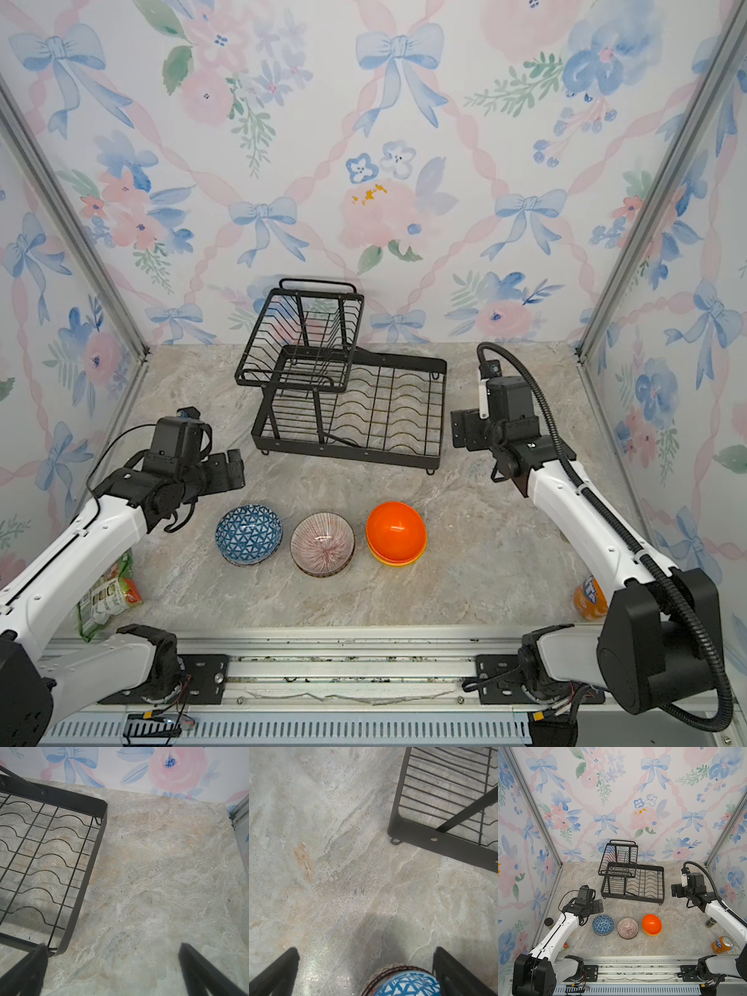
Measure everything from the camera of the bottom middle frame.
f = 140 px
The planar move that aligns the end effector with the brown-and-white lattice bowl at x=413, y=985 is 0.043 metres to the right and 0.051 metres down.
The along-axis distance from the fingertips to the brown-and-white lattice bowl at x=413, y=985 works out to 0.008 metres.
